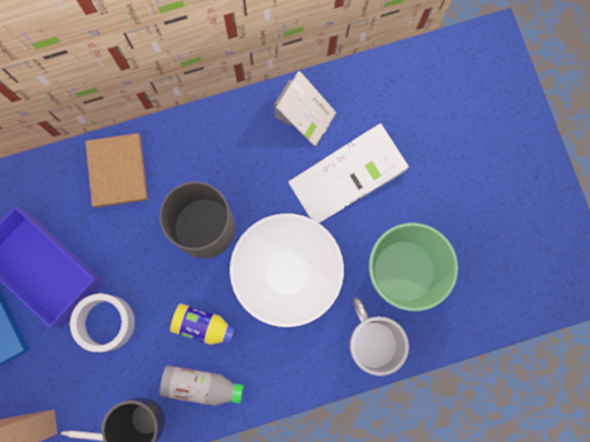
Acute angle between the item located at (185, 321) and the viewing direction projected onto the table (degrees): 77
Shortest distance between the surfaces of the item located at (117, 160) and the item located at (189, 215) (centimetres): 6.0
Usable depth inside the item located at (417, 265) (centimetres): 8.1
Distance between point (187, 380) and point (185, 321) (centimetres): 9.5
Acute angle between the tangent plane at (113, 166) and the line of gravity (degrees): 90
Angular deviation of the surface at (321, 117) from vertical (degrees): 41
